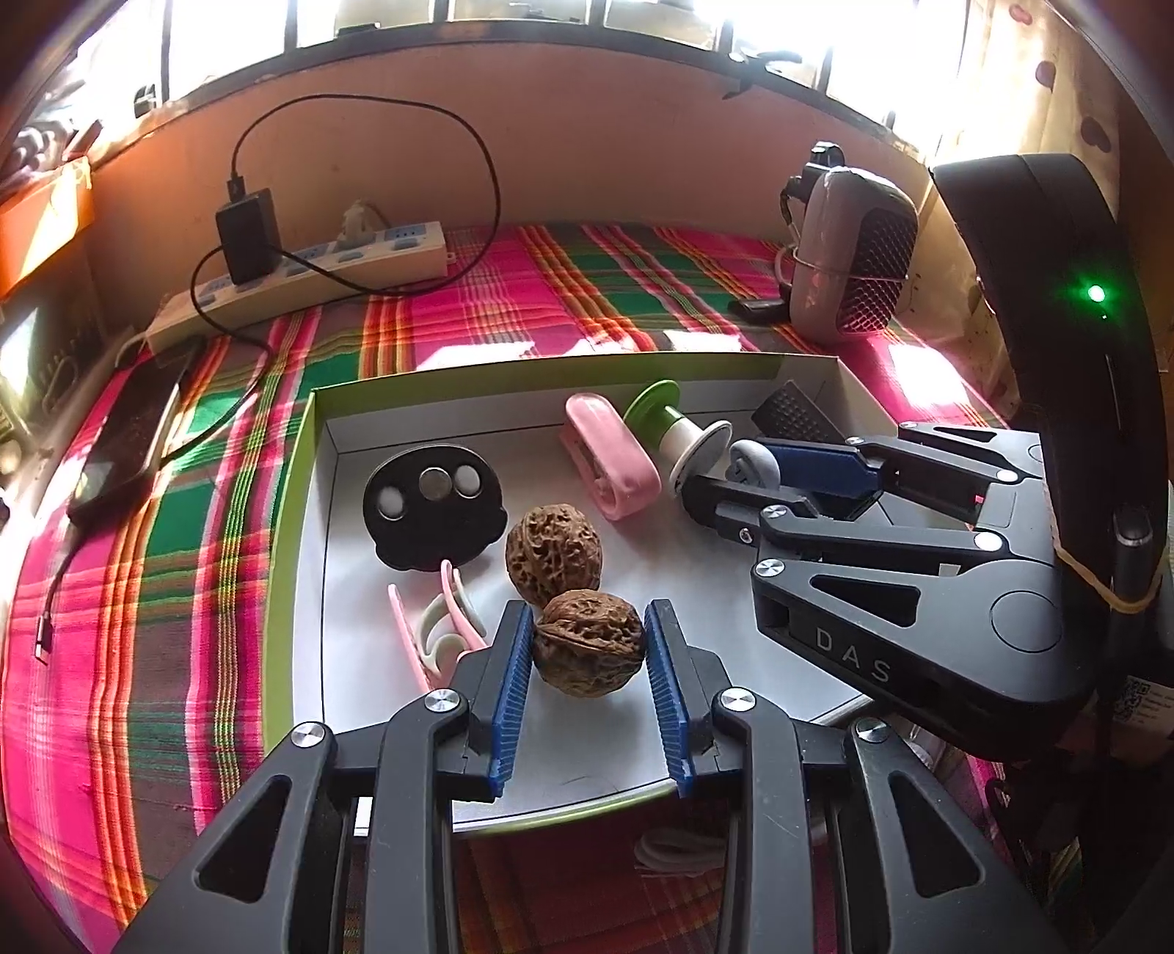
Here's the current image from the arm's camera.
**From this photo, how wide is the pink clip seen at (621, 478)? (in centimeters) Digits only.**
2.4

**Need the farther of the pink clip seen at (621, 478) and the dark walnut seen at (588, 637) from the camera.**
pink clip

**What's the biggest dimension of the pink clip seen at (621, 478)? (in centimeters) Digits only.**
4.9

